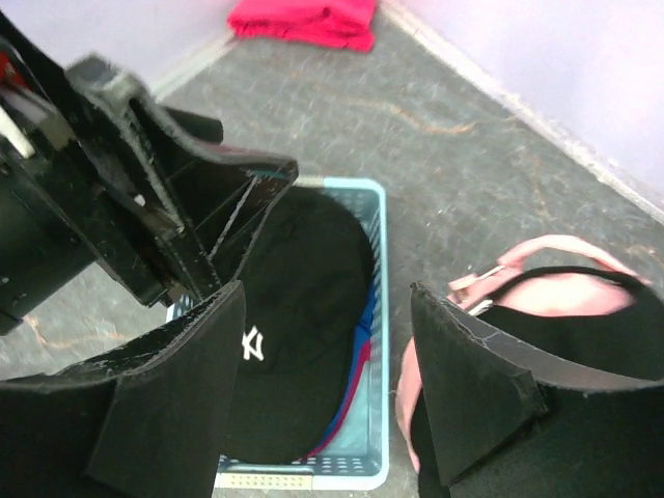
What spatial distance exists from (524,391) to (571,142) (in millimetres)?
582

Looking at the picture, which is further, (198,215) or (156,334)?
(198,215)

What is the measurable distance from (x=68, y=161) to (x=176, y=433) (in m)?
0.083

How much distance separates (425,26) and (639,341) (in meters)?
0.550

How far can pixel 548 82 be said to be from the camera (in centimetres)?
51.4

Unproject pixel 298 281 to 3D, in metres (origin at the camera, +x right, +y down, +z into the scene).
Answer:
(-0.028, 0.026, 0.341)

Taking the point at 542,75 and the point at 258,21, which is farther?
the point at 258,21

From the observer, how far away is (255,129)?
0.555 meters

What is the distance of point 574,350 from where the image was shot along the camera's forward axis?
0.224m

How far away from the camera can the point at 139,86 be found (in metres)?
0.107

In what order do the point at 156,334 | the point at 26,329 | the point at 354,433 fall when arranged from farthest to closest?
1. the point at 26,329
2. the point at 354,433
3. the point at 156,334

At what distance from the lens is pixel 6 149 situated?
10.8 centimetres

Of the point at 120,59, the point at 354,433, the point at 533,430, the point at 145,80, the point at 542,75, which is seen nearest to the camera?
the point at 533,430

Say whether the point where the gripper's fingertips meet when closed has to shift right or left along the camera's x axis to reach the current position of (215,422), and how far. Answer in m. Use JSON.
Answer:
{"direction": "left", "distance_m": 0.030}

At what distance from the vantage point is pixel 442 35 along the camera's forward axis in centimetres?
59.3

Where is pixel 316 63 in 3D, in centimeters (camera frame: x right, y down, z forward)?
(-2.2, -27.5, 59.4)

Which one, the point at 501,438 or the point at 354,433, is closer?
the point at 501,438

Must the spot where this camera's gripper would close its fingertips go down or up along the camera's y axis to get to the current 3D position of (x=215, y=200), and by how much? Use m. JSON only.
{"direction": "up", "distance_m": 0.037}

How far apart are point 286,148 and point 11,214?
17.35 inches

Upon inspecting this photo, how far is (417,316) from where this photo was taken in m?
0.137

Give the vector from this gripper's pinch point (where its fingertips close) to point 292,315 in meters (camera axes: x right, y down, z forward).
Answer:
(-0.031, 0.037, 0.187)

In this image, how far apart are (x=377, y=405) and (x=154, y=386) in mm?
353

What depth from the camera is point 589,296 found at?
0.244 meters

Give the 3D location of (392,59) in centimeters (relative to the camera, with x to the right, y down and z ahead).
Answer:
(9.0, -28.3, 59.9)

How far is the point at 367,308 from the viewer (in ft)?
1.375

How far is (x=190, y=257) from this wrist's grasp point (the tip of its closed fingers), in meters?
0.053

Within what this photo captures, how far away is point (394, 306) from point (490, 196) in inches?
7.73
